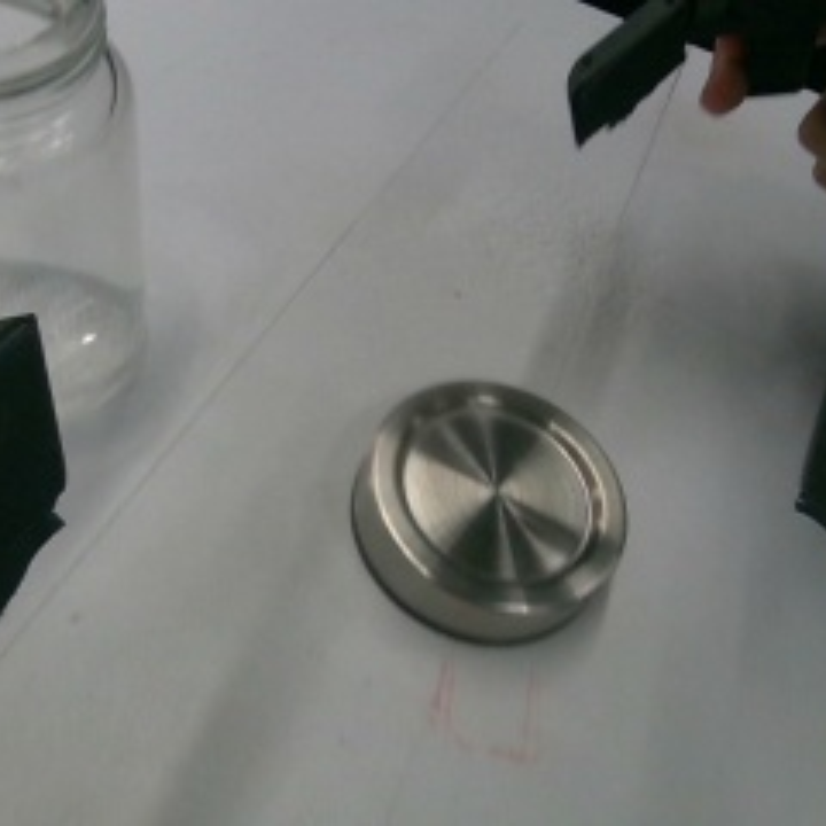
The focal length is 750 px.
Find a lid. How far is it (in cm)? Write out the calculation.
Position in the image: (490, 507)
Edges: (369, 454), (609, 574)
Size in pixels = sqrt((609 - 369)**2 + (574 - 454)**2) = 268 px
True size ~ 6.8 cm
Depth = focal length * true size / size in pixels = 750 * 6.8 / 268 = 19.0 cm
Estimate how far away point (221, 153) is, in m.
0.292
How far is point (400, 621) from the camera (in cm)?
18.8
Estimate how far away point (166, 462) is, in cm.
20.2
